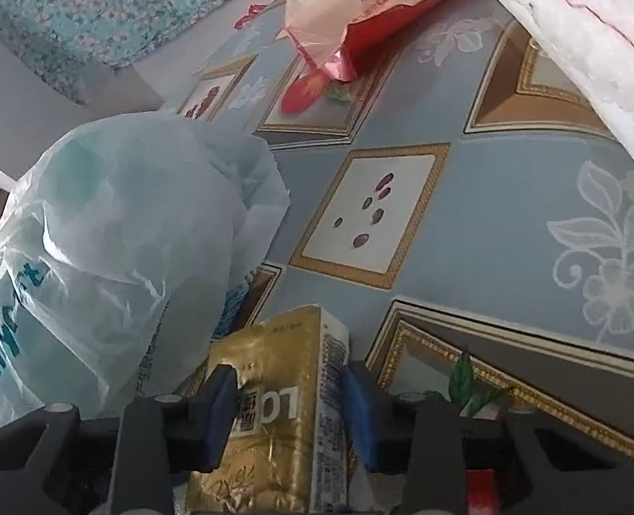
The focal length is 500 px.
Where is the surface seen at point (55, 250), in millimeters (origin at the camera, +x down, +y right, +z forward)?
(-4, -116, 201)

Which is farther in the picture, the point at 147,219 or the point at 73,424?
the point at 147,219

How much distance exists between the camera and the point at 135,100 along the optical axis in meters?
1.90

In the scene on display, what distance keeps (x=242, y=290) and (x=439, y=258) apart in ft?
0.33

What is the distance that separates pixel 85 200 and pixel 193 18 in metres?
1.73

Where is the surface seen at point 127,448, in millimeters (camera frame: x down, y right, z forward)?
(31, -31, 72)

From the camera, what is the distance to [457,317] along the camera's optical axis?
14.5cm

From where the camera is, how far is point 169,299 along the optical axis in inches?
8.28

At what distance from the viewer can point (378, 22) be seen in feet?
0.82

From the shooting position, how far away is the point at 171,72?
1826 mm

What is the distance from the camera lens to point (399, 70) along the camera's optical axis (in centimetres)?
24.3

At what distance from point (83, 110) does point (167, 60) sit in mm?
445

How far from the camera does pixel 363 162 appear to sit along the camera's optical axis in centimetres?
22.0

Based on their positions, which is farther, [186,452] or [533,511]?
[186,452]

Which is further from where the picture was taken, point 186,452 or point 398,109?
point 398,109

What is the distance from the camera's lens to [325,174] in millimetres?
236

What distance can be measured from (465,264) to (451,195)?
3.1cm

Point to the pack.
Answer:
[280, 385]
